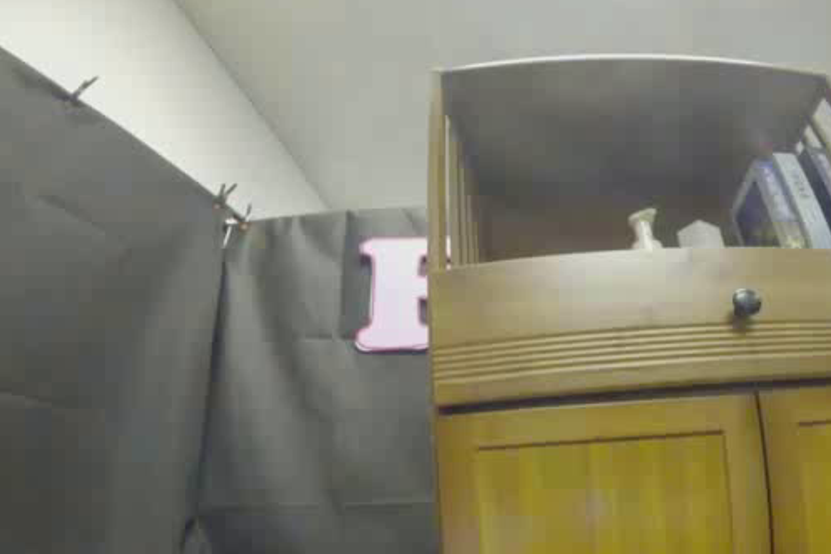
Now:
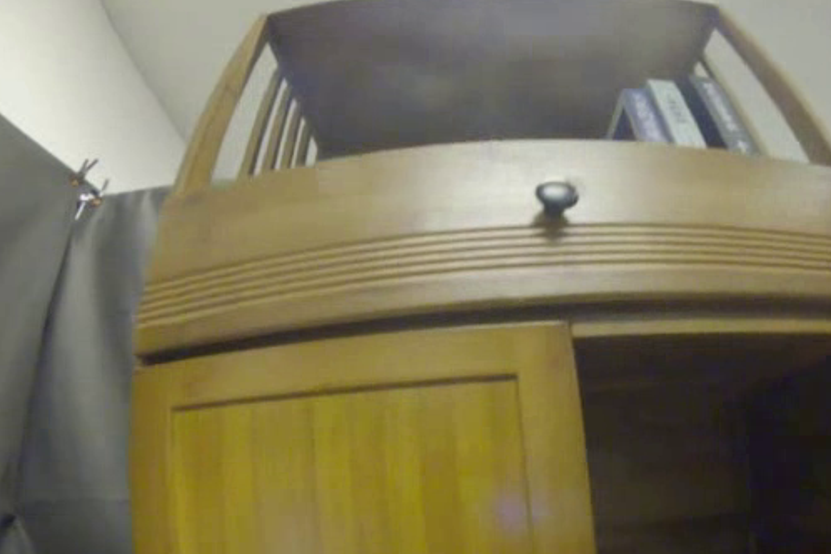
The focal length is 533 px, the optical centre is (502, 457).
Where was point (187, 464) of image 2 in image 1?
moved
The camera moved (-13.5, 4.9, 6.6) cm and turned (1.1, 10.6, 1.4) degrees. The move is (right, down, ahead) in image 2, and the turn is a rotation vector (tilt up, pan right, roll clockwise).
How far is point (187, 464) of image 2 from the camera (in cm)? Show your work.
In image 1: it moved, so can't triangulate
Depth by eye ≈ 10.0 cm
